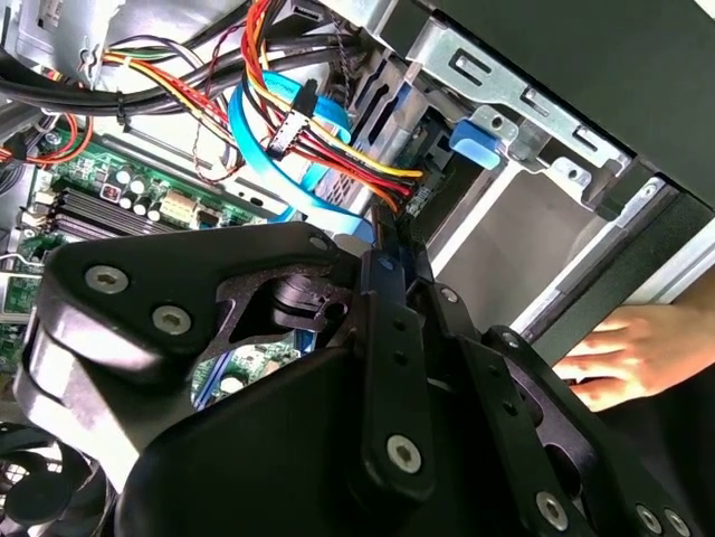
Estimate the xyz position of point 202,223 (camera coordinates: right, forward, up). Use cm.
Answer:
(-10.2, 29.4, 2.9)

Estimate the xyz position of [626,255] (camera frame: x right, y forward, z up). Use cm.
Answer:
(9.6, 15.6, 0.4)

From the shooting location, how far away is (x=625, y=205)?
149 millimetres

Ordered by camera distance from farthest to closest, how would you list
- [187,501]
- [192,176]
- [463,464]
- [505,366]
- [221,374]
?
[221,374] > [192,176] > [505,366] > [463,464] > [187,501]

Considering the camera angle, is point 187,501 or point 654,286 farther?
point 654,286

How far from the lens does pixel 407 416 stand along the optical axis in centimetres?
7.2

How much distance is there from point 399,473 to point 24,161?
0.259 metres

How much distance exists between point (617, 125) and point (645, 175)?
25mm

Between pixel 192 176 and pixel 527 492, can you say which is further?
pixel 192 176

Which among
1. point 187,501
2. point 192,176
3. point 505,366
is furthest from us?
point 192,176

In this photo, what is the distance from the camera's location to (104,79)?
0.234m

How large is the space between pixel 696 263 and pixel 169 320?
0.467 meters

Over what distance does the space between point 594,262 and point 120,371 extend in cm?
15.7

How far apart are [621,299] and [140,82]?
265mm

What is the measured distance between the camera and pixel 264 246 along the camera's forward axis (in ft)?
0.327

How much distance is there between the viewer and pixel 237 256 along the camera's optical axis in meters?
0.092

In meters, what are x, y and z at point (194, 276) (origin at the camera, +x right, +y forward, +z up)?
(-0.030, 0.082, -0.002)

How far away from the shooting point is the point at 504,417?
0.267 feet

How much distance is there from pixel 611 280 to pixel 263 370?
0.973 feet

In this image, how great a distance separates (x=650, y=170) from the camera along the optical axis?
0.143 meters

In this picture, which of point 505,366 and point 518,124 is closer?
point 505,366

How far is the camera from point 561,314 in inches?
6.65

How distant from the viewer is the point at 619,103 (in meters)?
0.125
